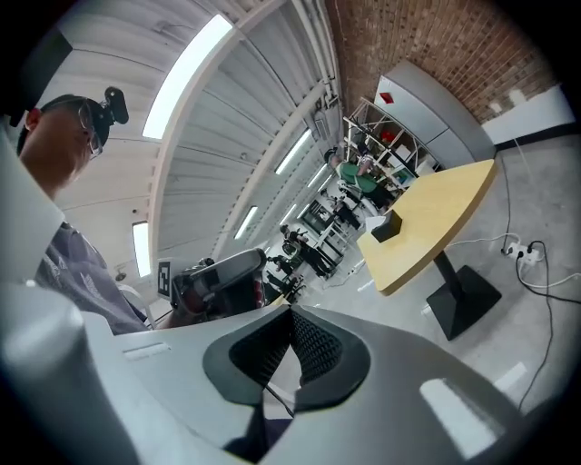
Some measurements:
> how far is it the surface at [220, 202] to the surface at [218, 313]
118.5 inches.
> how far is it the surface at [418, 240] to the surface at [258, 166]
119.6 inches.
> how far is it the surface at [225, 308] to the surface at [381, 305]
59.9 inches.
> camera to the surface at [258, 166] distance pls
107.6 inches.
